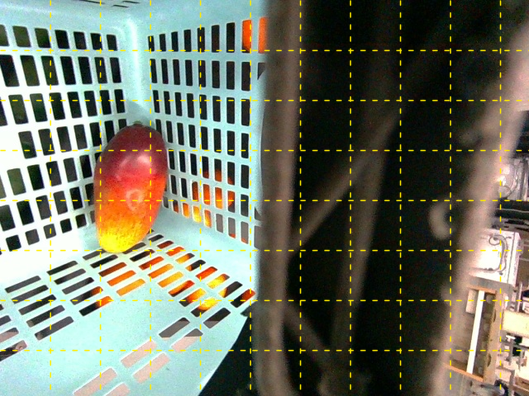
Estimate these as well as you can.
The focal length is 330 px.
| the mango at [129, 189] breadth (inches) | 2.3 |
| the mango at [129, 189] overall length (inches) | 4.3 |
